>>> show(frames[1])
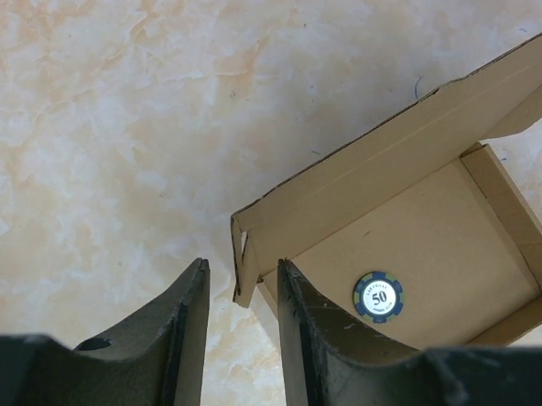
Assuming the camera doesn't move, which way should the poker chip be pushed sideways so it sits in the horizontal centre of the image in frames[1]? left
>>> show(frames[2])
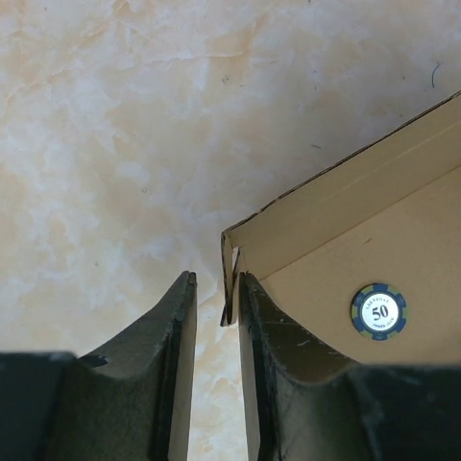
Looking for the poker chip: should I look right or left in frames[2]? right
